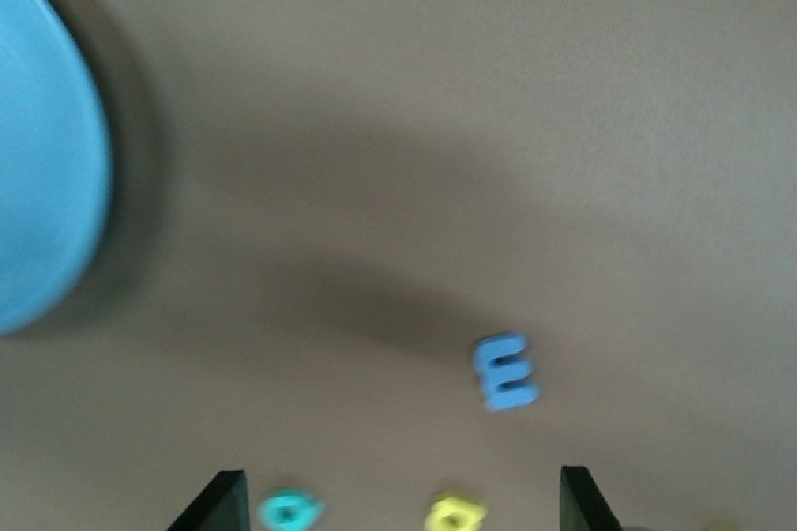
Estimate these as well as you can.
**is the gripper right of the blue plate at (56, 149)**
yes

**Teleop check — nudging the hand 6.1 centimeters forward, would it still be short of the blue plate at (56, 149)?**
yes

